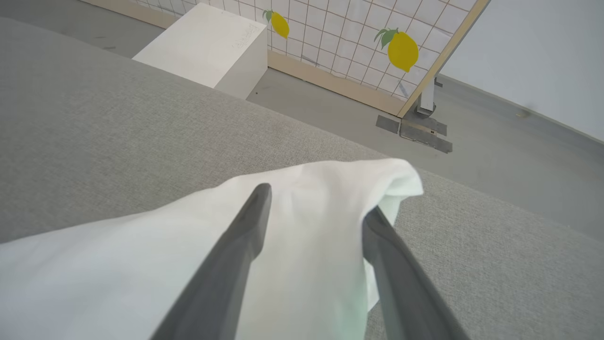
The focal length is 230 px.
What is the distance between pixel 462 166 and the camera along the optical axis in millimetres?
724

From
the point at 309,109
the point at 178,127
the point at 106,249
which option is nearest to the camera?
the point at 106,249

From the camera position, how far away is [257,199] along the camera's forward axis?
0.097 metres

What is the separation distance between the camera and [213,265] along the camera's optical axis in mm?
69

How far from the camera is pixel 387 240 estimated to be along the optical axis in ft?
0.269

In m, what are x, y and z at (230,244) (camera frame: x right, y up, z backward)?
(-0.024, -0.025, -0.077)

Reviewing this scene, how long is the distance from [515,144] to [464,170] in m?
0.260

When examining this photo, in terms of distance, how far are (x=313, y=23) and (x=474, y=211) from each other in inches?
23.18

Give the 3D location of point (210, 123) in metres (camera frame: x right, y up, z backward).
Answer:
(-0.089, 0.044, -0.226)

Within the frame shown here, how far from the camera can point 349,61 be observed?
2.163ft

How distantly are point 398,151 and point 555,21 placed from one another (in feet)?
1.681

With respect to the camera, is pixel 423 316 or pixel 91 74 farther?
pixel 91 74

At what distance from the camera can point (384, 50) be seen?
0.597 m

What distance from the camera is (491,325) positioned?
170mm

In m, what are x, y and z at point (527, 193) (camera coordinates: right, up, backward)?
(0.701, -0.076, -0.705)

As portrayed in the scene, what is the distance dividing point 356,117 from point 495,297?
631 millimetres

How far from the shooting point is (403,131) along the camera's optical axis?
75.2cm

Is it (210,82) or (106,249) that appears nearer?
(106,249)

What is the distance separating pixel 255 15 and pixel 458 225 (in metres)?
0.708

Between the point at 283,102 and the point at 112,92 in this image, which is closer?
the point at 112,92

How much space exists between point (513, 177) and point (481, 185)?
0.442 feet

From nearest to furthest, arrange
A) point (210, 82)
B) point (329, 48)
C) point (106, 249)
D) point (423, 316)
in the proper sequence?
1. point (423, 316)
2. point (106, 249)
3. point (210, 82)
4. point (329, 48)

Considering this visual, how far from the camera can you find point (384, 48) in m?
0.593
